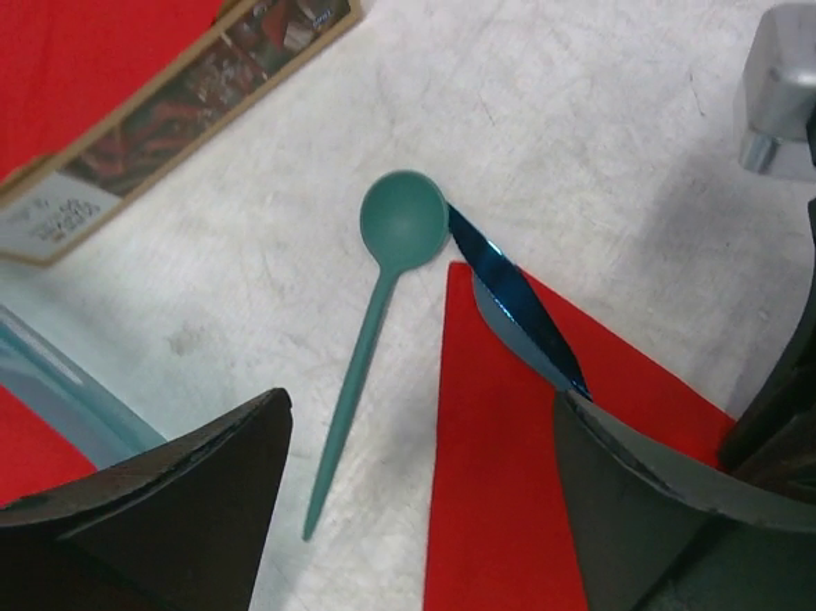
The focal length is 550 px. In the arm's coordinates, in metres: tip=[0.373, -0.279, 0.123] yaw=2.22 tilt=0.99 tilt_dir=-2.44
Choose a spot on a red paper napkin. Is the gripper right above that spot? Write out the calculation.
Red paper napkin: at (503, 582)
Going straight down, the gripper lands at: (449, 398)
Offset right in the image ~ 0.025 m
Offset up in the image ~ -0.083 m
Image right, in the arm's axes = (cos(yaw), sin(yaw)) = (cos(2.22), sin(2.22)) = (-0.605, 0.797)
Image up, in the arm's axes = (-sin(yaw), cos(yaw)) = (-0.797, -0.605)
Move = offset right * image right + offset up * image up = 0.025 * (-0.605, 0.797) + (-0.083) * (-0.797, -0.605) = (0.051, 0.070) m
Goal = tip + move = (0.373, -0.279) + (0.051, 0.070) = (0.424, -0.209) m
Length of the move = sqrt(0.051**2 + 0.070**2) = 0.087 m
Lined up (within 0.02 m)? 0.087 >= 0.02, so no
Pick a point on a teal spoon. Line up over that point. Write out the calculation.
Teal spoon: at (405, 211)
Going straight down, the gripper lands at: (449, 398)
Offset right in the image ~ -0.020 m
Offset up in the image ~ 0.086 m
Image right, in the arm's axes = (cos(yaw), sin(yaw)) = (cos(2.22), sin(2.22)) = (-0.605, 0.797)
Image up, in the arm's axes = (-sin(yaw), cos(yaw)) = (-0.797, -0.605)
Move = offset right * image right + offset up * image up = -0.020 * (-0.605, 0.797) + 0.086 * (-0.797, -0.605) = (-0.056, -0.068) m
Goal = tip + move = (0.373, -0.279) + (-0.056, -0.068) = (0.317, -0.347) m
Length of the move = sqrt((-0.056)**2 + (-0.068)**2) = 0.088 m
Lined up already (within 0.02 m)? 0.088 >= 0.02, so no
